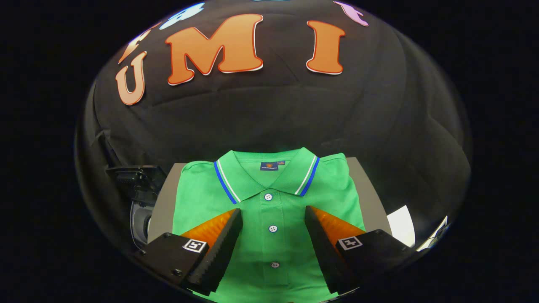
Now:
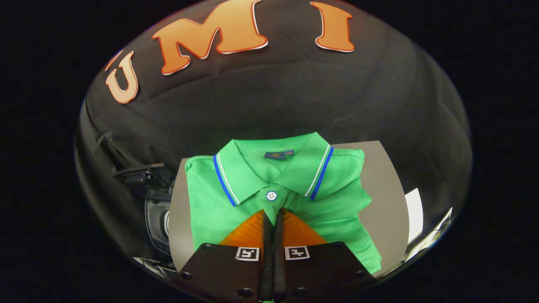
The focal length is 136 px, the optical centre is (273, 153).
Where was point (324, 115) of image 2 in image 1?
[311, 138]
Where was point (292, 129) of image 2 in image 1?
[280, 150]
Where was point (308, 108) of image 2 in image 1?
[297, 131]
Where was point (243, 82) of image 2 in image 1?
[238, 102]
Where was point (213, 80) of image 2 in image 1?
[212, 97]
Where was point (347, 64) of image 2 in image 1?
[335, 87]
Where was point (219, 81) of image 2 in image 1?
[217, 99]
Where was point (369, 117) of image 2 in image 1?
[356, 139]
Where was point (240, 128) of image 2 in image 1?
[231, 146]
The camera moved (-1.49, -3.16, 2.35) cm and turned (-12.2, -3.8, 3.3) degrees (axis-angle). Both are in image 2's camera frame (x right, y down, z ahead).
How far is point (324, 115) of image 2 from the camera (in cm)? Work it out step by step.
Match in image 1: (311, 138)
Lens distortion: too large to triangulate
Depth by eye ~ 57.7 cm
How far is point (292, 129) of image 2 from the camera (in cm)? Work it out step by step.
Match in image 1: (280, 150)
Lens distortion: small
Corrected for the turn = (280, 150) rotated by (12.2, 3.8, -3.3) degrees = (288, 120)
Parallax in y = 120 - 129 = -9 px, too small to triangulate
Depth by eye ~ 63.3 cm
